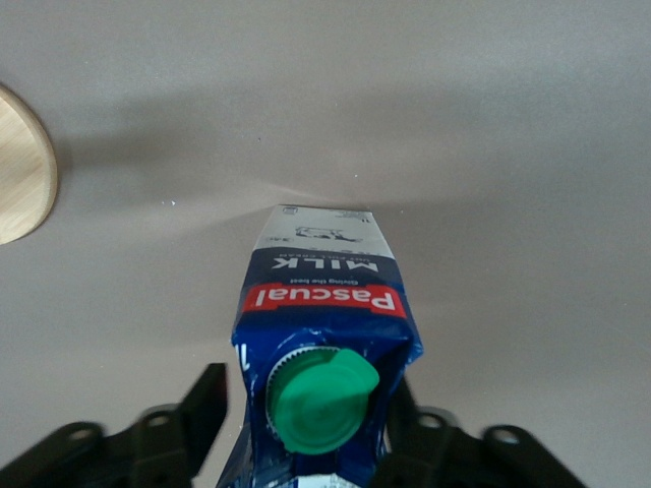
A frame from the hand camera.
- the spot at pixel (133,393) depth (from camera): 0.35 m
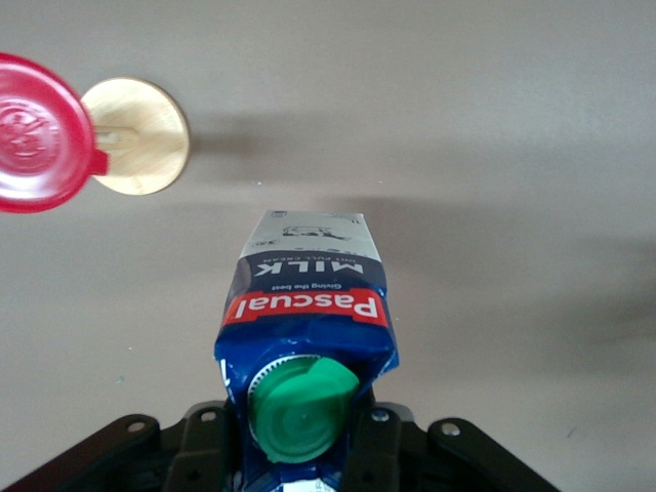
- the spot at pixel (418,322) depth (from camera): 0.51 m
